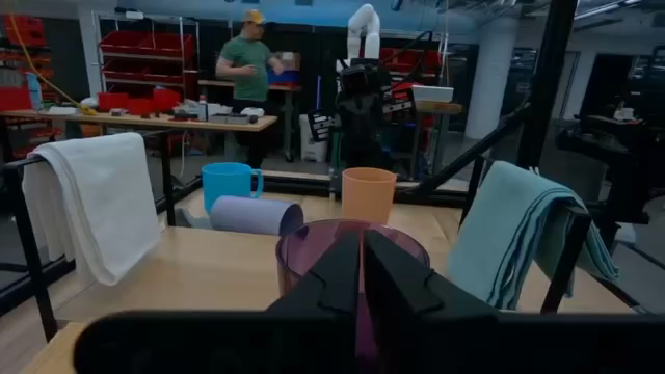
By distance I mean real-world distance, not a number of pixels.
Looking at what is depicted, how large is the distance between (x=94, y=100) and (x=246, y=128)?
55.91 inches

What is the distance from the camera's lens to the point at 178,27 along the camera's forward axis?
16.101ft

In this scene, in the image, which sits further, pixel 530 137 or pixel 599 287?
pixel 530 137

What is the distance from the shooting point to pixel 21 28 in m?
3.385

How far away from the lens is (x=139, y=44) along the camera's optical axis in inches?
194.22

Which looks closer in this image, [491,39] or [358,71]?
[358,71]

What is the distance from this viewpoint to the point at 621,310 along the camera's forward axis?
0.432 meters

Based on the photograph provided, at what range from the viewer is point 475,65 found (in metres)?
4.895

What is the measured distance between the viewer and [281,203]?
498mm

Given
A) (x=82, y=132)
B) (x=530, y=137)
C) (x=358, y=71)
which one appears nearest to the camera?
(x=358, y=71)

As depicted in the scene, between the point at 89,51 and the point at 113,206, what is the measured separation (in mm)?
5900

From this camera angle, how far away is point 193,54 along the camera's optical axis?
5065mm

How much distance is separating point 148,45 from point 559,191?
593.4 centimetres

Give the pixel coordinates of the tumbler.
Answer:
(307, 250)

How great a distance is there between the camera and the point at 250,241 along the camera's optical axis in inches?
17.25

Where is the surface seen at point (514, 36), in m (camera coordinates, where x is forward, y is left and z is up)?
(4.709, -2.541, 2.169)

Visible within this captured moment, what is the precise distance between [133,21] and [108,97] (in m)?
2.964

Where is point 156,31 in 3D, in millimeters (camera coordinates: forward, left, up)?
(4915, 2634, 2341)
